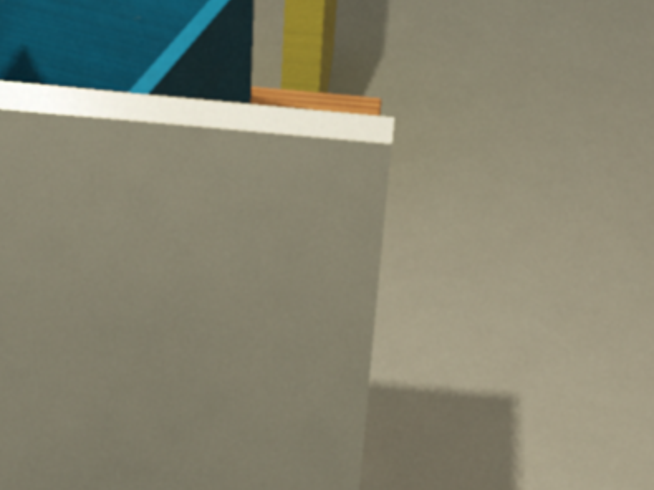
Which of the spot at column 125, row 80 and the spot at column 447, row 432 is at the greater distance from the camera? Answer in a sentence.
Of the two, the spot at column 125, row 80 and the spot at column 447, row 432, the farther is the spot at column 447, row 432.

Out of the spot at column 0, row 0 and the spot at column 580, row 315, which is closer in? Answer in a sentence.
Between the spot at column 0, row 0 and the spot at column 580, row 315, the one that comes first in depth is the spot at column 0, row 0.

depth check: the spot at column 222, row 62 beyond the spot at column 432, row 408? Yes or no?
No.

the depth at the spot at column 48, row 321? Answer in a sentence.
The estimated depth of the spot at column 48, row 321 from the camera is 0.81 meters.

